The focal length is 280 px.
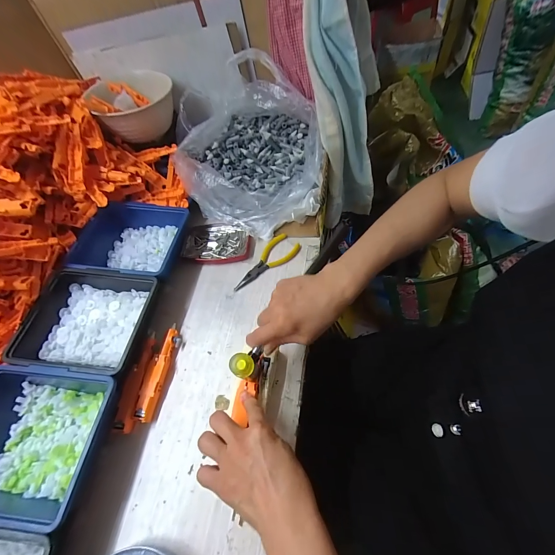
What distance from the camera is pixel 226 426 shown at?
26.5 cm

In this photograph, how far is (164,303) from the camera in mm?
445

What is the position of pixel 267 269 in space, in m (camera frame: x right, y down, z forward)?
(-0.017, -0.014, 0.452)

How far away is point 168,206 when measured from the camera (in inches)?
19.56

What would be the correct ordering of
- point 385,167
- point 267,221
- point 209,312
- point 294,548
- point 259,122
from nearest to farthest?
point 294,548
point 209,312
point 267,221
point 259,122
point 385,167

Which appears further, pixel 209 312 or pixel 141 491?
pixel 209 312

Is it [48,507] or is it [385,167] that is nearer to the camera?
[48,507]

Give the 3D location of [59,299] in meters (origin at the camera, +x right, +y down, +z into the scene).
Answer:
(-0.341, 0.034, 0.432)

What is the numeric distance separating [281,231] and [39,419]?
433 mm

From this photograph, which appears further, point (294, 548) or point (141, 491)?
point (141, 491)

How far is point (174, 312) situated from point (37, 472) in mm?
244

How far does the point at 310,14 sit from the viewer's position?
1.294 feet

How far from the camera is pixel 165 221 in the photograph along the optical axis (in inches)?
20.04

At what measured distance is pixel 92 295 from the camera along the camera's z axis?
1.428ft

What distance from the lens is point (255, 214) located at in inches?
18.82

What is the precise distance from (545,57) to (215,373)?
176.7 cm

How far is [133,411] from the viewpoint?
1.154ft

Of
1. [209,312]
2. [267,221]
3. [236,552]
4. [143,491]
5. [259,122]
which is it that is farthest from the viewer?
[259,122]

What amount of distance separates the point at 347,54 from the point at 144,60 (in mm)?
401

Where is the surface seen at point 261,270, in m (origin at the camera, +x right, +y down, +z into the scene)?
(-0.026, -0.012, 0.449)

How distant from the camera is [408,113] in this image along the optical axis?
796 millimetres

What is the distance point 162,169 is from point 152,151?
1.49 inches

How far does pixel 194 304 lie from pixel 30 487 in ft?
0.924
